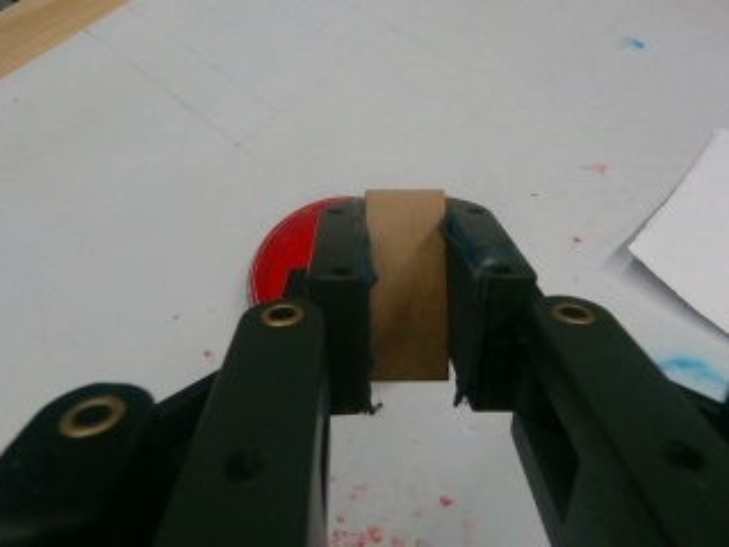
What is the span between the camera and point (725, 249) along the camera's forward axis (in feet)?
0.69

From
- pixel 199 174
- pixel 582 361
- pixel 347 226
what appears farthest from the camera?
pixel 199 174

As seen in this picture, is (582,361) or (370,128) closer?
(582,361)

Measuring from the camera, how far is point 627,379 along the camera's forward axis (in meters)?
0.06

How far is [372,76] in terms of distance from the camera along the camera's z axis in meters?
0.28

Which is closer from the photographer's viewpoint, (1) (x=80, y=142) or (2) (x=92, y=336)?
(2) (x=92, y=336)

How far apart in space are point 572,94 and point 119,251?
0.796 feet

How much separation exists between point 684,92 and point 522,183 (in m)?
0.11

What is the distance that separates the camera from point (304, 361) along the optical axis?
0.222 feet

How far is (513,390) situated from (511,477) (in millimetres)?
107

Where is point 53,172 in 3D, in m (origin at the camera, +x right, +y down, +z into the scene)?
(-0.163, -0.053, 0.261)

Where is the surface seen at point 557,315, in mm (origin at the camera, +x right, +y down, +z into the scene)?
(31, 7, 77)

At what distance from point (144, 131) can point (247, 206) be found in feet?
0.27

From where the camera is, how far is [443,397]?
19.1 cm

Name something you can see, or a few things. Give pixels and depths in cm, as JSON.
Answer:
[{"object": "red dish", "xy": [285, 249], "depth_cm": 21.2}, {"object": "brown block", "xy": [406, 283], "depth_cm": 10.3}]

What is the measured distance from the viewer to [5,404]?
20.3cm

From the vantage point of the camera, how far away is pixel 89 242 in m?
0.24

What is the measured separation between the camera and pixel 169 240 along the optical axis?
235mm
